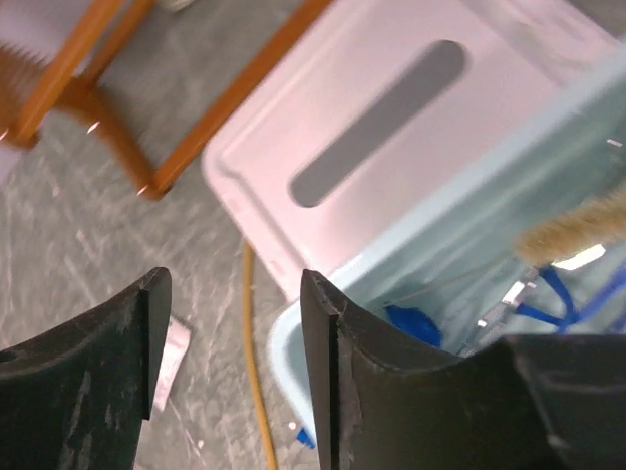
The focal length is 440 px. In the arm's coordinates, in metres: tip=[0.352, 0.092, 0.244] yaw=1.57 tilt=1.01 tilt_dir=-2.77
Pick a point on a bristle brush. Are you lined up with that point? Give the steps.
Bristle brush: pixel (614, 216)
Going straight down, the gripper lands at: (391, 259)
Offset right in the image: about 0.134 m
Offset up in the image: about 0.028 m
Image right, in the arm's axes = (cos(yaw), sin(yaw)) = (cos(1.57), sin(1.57)) = (0.001, 1.000)
Image up, in the arm's axes = (-sin(yaw), cos(yaw)) = (-1.000, 0.001)
Move = offset right * image right + offset up * image up = 0.134 * (0.001, 1.000) + 0.028 * (-1.000, 0.001) = (-0.028, 0.134) m
Goal = tip + move = (0.352, 0.092) + (-0.028, 0.134) = (0.324, 0.226) m
Distance to move = sqrt((-0.028)^2 + 0.134^2) = 0.137 m
Lined up (within 0.02 m)? 0.137 >= 0.02, so no
